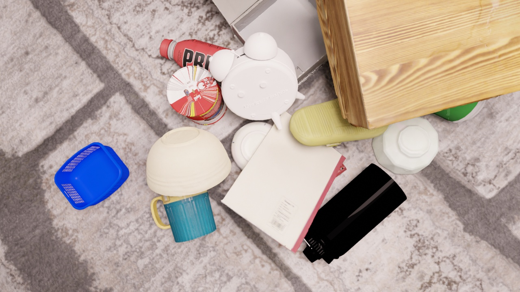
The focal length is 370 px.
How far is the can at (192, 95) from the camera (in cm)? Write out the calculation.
Endpoints: (166, 95), (221, 95)
Actual size ≈ 9.9 cm
Size in pixels = 221 - 166 = 55 px
Depth = focal length · actual size / size in pixels = 370 · 9.9 / 55 = 66.6 cm
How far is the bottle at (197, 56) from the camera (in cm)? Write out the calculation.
Endpoints: (161, 42), (227, 49)
Actual size ≈ 12.5 cm
Size in pixels = √((227 - 161)² + (49 - 42)²) = 66 px
Depth = focal length · actual size / size in pixels = 370 · 12.5 / 66 = 70.1 cm
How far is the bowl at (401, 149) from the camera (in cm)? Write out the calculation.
Endpoints: (371, 145), (438, 144)
Actual size ≈ 12.2 cm
Size in pixels = √((438 - 371)² + (145 - 144)²) = 67 px
Depth = focal length · actual size / size in pixels = 370 · 12.2 / 67 = 67.4 cm
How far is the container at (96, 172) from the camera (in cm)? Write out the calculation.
Endpoints: (64, 196), (117, 154)
Actual size ≈ 12.7 cm
Size in pixels = √((117 - 64)² + (196 - 154)²) = 68 px
Depth = focal length · actual size / size in pixels = 370 · 12.7 / 68 = 69.1 cm
